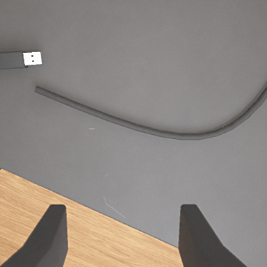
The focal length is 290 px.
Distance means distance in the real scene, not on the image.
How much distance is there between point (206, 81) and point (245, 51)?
0.036m

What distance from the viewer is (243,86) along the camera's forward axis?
22.5 centimetres

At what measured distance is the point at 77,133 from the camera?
225mm

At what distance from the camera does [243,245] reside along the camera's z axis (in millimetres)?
254

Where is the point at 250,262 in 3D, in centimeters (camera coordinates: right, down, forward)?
(10.4, 11.5, 25.8)

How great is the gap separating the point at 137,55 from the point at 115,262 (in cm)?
122.0

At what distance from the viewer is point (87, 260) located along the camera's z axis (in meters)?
1.250

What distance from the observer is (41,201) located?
118.4 cm

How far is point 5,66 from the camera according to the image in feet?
0.664

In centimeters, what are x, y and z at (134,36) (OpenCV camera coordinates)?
(0.1, -7.1, 21.3)

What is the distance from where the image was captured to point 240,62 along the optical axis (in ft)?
0.727

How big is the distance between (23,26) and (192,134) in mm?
149

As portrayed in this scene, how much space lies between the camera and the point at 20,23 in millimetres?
206

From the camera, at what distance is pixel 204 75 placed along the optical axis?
0.222 meters

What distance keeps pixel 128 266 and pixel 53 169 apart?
117.8cm

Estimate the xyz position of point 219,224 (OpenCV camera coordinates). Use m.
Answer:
(0.074, 0.077, 0.248)
